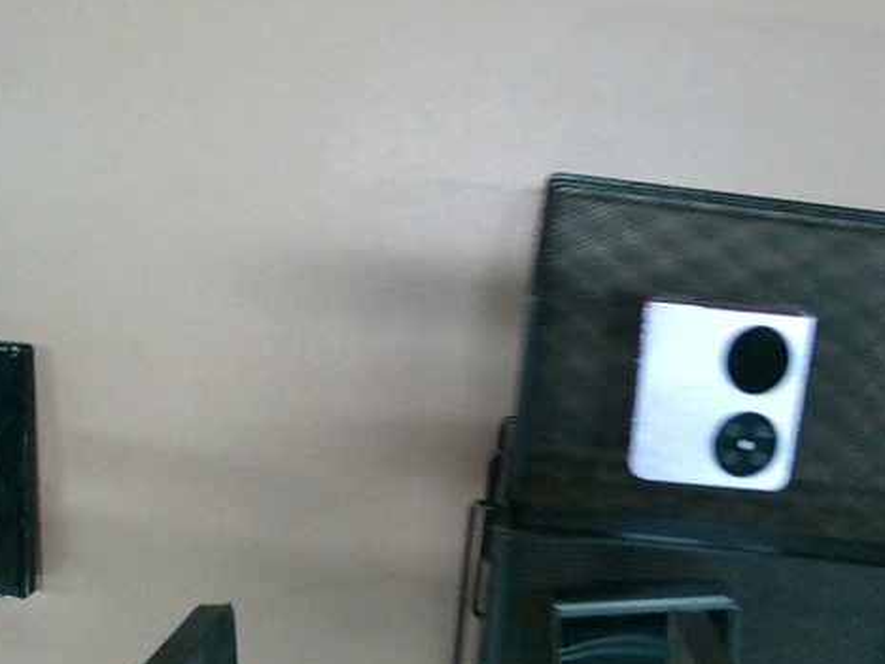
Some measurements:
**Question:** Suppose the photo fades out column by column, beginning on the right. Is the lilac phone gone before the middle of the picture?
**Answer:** yes

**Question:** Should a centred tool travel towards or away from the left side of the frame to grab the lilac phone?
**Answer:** away from

